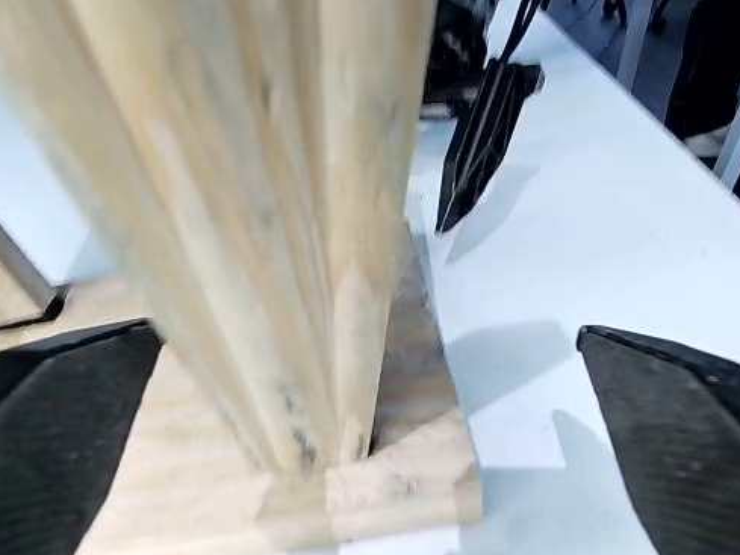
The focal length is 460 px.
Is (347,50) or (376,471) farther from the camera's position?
(376,471)

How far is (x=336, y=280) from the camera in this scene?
0.303 ft

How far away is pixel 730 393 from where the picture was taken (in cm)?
5.7

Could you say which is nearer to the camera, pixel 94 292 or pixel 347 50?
pixel 347 50

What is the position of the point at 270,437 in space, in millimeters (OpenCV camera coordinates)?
(-28, 45, 125)

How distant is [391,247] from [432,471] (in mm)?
79

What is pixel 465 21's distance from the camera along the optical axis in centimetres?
27.9

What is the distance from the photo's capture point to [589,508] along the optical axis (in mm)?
137

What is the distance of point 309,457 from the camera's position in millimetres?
134

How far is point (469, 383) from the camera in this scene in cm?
17.9

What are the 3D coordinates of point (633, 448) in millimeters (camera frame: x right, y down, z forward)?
(45, 29, 75)

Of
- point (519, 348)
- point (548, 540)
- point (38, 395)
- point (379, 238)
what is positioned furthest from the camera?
point (519, 348)

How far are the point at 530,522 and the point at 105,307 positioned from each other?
7.93 inches

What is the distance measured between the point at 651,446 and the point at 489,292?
0.481 feet

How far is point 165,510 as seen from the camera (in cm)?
14.1

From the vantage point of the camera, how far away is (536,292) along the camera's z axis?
0.691ft

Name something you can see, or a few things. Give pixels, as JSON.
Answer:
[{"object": "leaning leg", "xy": [245, 200]}]

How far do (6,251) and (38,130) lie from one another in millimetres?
169
